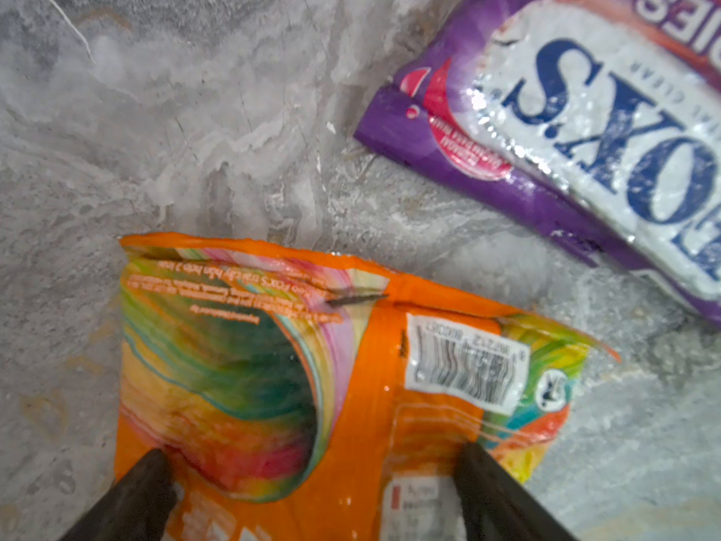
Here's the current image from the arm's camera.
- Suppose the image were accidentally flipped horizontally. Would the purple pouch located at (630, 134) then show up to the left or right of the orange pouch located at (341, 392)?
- Left
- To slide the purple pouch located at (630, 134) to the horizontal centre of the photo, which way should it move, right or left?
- Left
